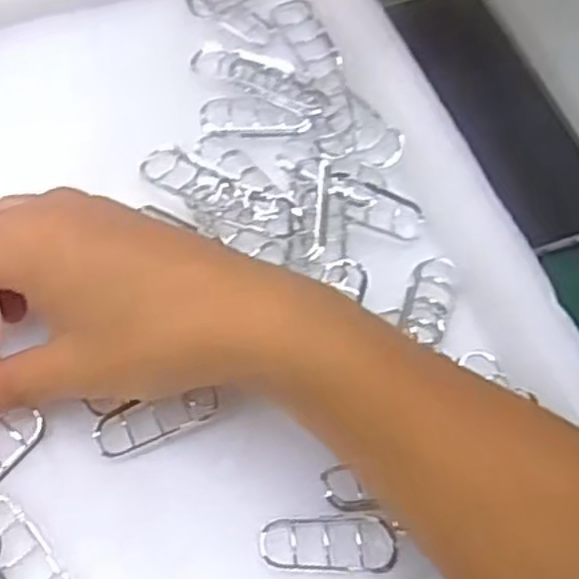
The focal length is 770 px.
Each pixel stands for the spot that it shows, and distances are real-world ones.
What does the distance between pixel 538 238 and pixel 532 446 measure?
0.704 feet

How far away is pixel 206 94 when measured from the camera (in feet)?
1.248

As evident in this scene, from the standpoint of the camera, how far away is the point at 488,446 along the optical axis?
0.826 feet

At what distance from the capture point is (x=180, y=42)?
0.391 metres

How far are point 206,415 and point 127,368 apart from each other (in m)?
0.059

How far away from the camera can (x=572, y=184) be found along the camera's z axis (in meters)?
0.434

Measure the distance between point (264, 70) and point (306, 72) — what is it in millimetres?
21

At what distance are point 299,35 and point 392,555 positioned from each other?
256 millimetres

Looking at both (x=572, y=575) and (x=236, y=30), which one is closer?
(x=572, y=575)

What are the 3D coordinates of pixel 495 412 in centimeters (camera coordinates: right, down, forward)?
(6.6, 4.1, 26.4)

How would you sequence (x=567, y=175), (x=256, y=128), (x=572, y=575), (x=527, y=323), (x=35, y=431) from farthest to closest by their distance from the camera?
(x=567, y=175) > (x=256, y=128) > (x=527, y=323) > (x=35, y=431) > (x=572, y=575)

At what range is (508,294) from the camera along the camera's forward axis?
1.135 ft

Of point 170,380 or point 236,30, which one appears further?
point 236,30

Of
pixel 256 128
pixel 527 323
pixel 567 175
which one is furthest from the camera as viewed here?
pixel 567 175

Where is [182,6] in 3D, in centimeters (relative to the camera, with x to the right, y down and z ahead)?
(-5.6, -14.4, 39.7)

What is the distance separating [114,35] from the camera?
389 mm

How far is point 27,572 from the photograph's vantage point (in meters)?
0.266

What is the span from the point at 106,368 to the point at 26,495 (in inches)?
2.76

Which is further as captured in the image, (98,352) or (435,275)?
(435,275)

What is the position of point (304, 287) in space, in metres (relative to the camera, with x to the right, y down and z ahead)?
(0.004, 0.000, 0.277)

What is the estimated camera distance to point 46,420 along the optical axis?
11.74 inches

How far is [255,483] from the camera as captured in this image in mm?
297

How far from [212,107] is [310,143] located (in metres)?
0.051
